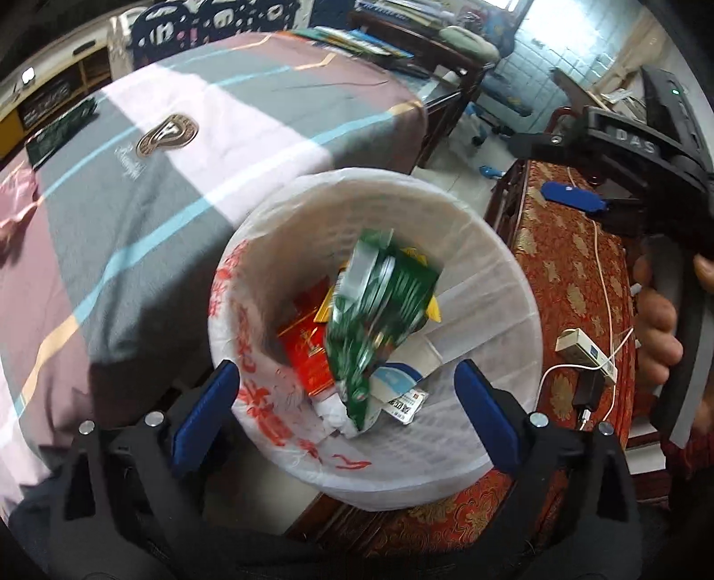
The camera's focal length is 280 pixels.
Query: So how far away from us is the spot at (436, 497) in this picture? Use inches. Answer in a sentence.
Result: In this image, the depth of the spot at (436, 497) is roughly 5.3 inches.
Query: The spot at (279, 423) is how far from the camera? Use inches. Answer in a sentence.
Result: The z-distance from the camera to the spot at (279, 423) is 6.2 inches.
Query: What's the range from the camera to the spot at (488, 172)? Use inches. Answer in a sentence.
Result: The spot at (488, 172) is at a depth of 48.8 inches.
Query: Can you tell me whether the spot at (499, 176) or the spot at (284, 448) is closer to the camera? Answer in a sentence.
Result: Between the spot at (284, 448) and the spot at (499, 176), the nearer to the camera turns out to be the spot at (284, 448).
